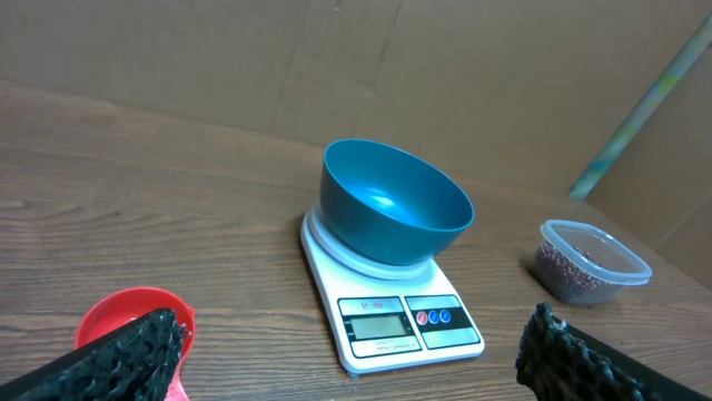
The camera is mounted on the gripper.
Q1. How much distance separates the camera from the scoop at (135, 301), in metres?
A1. 0.237 meters

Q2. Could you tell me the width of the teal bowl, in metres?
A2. 0.134 meters

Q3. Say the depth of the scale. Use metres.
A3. 0.327 meters

